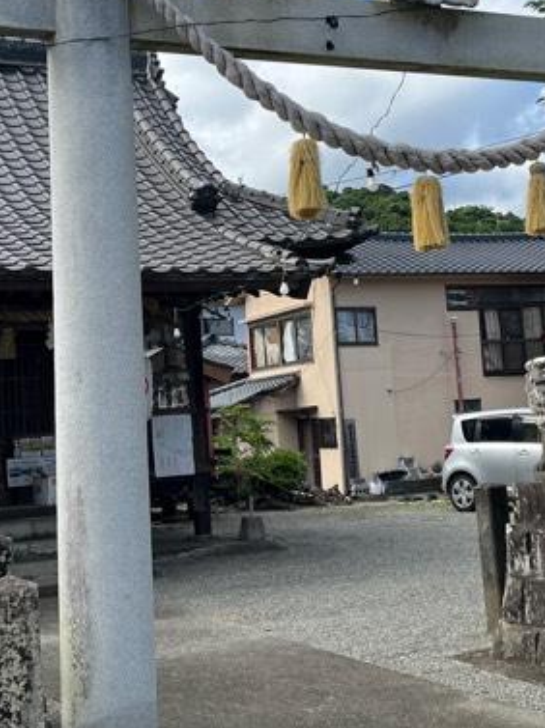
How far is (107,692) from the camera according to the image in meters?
4.93

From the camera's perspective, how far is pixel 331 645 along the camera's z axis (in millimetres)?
9551

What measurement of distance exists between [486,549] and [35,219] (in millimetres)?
7500

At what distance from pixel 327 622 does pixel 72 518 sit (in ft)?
19.8

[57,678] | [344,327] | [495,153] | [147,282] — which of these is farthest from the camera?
[344,327]

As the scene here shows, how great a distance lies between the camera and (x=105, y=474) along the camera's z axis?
499 cm

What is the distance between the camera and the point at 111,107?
5150 mm

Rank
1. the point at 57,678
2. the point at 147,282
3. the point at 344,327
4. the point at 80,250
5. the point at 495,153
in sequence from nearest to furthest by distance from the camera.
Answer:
the point at 80,250 → the point at 495,153 → the point at 57,678 → the point at 147,282 → the point at 344,327

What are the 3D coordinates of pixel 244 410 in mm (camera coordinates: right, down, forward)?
(-685, 1104, 28013)

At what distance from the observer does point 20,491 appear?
46.2ft

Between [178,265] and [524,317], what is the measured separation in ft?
68.1

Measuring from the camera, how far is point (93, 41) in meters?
5.14

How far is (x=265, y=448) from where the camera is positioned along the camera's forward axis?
25626 mm

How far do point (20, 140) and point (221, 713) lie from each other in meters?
10.8

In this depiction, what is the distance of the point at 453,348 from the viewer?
3148 centimetres

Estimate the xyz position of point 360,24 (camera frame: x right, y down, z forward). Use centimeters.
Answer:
(46, -179, 597)

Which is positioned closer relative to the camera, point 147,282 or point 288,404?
point 147,282

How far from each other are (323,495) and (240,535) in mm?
11390

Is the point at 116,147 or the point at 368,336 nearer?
the point at 116,147

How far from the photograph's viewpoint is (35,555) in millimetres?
13946

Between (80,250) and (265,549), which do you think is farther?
(265,549)

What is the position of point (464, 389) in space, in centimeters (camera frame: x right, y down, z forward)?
(522, 66, 3148)

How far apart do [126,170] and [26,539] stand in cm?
954
